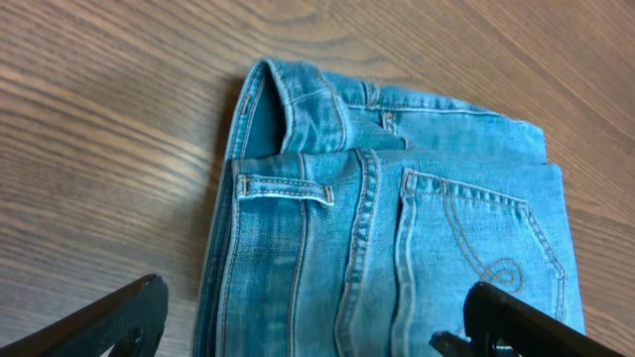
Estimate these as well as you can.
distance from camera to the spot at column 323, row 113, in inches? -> Approx. 7 in.
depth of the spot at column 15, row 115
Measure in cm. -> Approx. 17 cm.
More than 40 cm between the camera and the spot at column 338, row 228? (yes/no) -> No.
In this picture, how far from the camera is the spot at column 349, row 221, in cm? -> Approx. 18 cm.
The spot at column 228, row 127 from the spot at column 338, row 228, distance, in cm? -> Approx. 10 cm.
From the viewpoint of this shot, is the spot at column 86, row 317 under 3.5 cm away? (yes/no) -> No.
